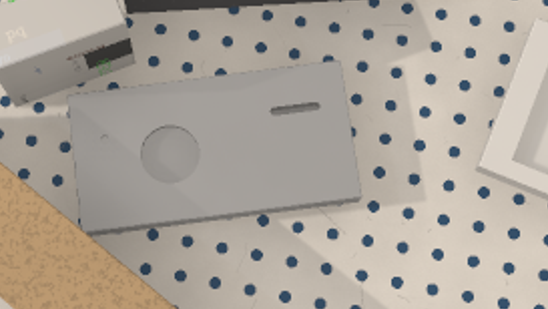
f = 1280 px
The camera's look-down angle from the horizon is 79 degrees.
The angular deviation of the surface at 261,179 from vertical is 90 degrees.
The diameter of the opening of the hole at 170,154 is 3.0 centimeters.
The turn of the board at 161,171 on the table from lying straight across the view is 8 degrees.
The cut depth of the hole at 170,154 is 0.4 centimeters.
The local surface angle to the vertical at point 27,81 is 0 degrees.
